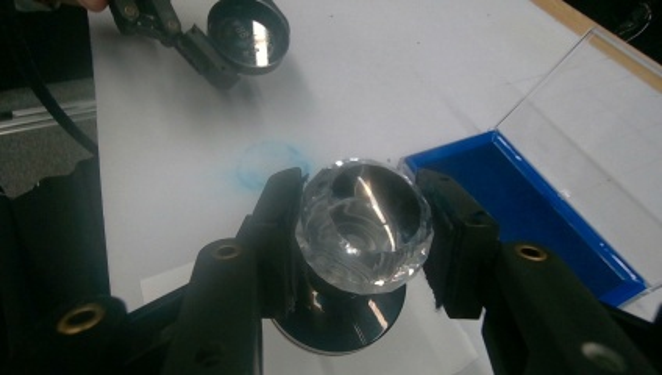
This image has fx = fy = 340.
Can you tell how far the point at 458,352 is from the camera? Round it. ~18 centimetres.
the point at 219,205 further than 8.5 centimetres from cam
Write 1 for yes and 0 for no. 1
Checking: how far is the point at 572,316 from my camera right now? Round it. ~5 centimetres.
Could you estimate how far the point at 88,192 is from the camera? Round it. ~28 centimetres.
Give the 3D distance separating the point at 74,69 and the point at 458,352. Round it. ~140 centimetres.
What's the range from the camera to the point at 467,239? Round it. ~8 centimetres.
